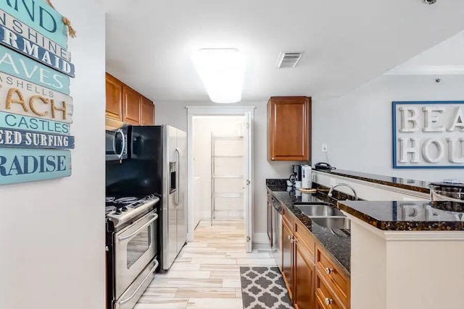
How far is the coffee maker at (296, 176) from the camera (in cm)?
364.8
